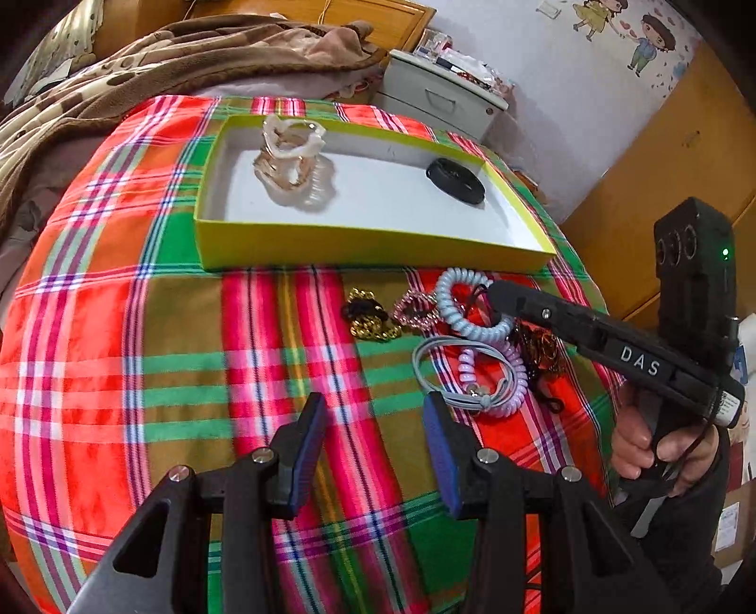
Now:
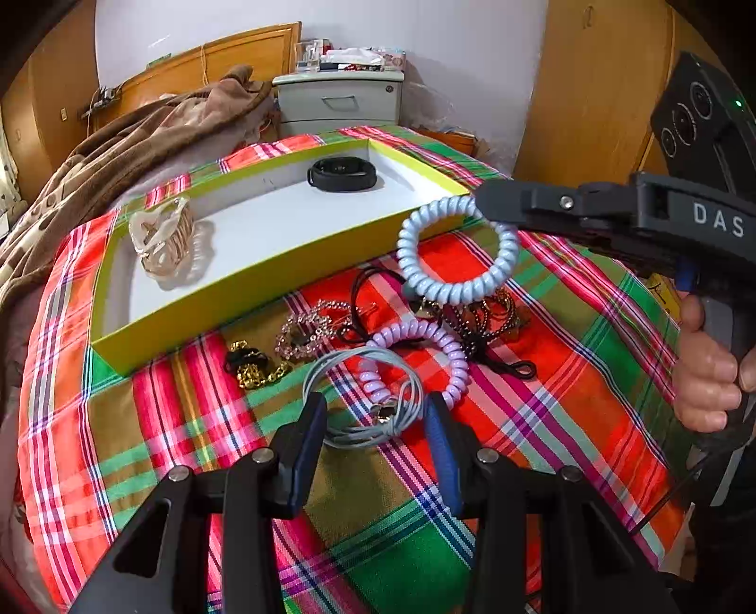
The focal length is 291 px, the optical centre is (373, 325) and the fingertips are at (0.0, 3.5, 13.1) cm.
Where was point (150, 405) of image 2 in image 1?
[242, 314]
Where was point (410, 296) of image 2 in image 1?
[499, 316]
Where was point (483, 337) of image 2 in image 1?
[539, 370]
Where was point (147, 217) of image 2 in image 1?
[277, 124]
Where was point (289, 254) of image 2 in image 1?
[420, 236]
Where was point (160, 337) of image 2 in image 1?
[270, 250]
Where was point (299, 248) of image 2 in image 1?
[428, 236]
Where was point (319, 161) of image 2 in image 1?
[441, 158]
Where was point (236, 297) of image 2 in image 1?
[360, 248]
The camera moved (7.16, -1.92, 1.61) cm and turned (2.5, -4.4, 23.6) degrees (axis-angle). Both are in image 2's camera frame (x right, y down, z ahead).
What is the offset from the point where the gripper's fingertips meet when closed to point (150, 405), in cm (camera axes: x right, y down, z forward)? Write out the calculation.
Match in image 1: (242, 314)
Lens distortion: too large to triangulate
Depth by eye ≈ 12.0 cm
Right of the camera ≈ -12.2 cm
Down from the camera ≈ 4.4 cm
From the fingertips = (right, down, depth) - fingertips = (-12.2, 4.4, 12.0) - (0.0, 3.5, 13.1) = (-12.2, 0.9, -1.1) cm
Between the fingers? no
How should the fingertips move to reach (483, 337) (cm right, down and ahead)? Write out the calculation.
Match in image 1: (539, 370)
Lens distortion: too large to triangulate
Depth by eye ≈ 15.0 cm
Right of the camera ≈ 5.9 cm
Down from the camera ≈ 0.7 cm
From the fingertips = (right, down, depth) - fingertips = (5.9, 0.7, 15.0) - (0.0, 3.5, 13.1) = (5.9, -2.8, 1.9) cm
Between the fingers? no
